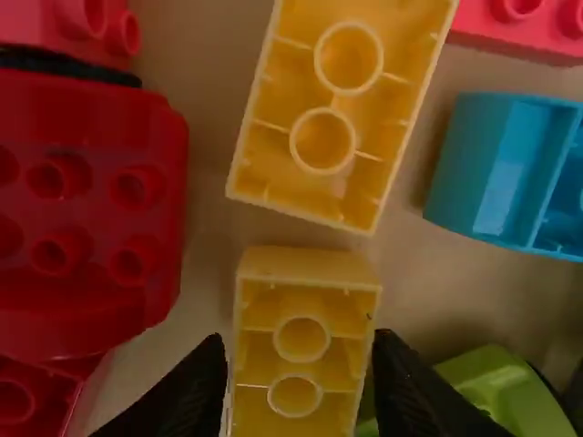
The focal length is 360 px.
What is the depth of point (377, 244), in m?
0.102
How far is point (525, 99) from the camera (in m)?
0.073
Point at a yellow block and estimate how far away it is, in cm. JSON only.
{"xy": [304, 273], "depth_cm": 8.2}
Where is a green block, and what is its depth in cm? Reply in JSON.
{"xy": [500, 391], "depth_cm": 9.7}
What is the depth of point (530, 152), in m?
0.077
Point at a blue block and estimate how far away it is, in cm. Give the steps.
Pixel: (506, 173)
Edge pixels: (501, 246), (528, 95)
Size in the image = sqrt((528 - 501)^2 + (246 - 95)^2) = 153 px
Real size: about 3.3 cm
Depth = focal length * real size / size in the image = 360 * 3.3 / 153 = 7.8 cm
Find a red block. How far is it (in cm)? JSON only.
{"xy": [537, 24], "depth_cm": 8.0}
